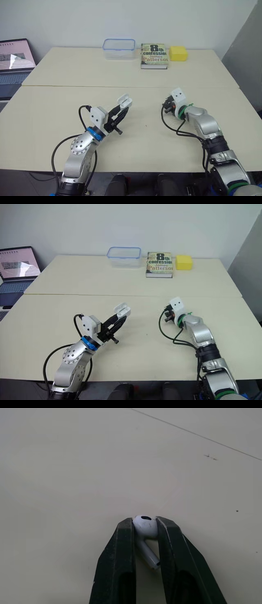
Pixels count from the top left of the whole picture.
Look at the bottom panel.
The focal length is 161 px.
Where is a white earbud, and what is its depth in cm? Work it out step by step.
Position in the image: (146, 528)
Edge pixels: (143, 515), (152, 568)
Span in pixels = √((152 − 143)² + (568 − 515)²) = 54 px
Actual span ≈ 3.0 cm
Depth = focal length × actual span / span in pixels = 161 × 3.0 / 54 = 8.9 cm
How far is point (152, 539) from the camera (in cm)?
9.4
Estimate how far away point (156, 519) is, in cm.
9.5
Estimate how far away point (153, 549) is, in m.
0.094
